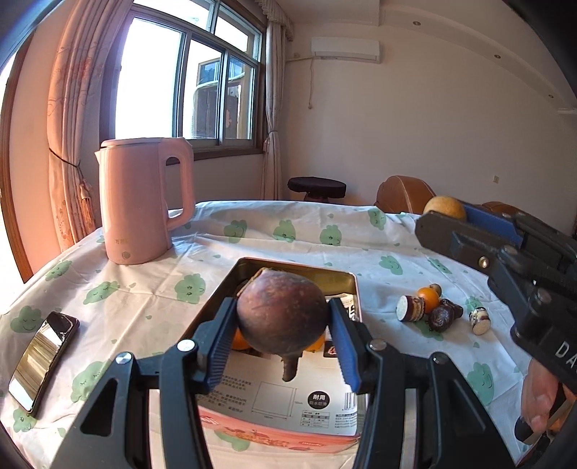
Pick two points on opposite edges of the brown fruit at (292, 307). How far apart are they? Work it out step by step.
True size ≈ 4.5 cm
Endpoints: (252, 348), (316, 284)
Apparent size = √((316 - 252)² + (348 - 284)²) = 91 px
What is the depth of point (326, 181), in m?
2.192
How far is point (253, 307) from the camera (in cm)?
9.9
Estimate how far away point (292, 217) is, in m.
0.444
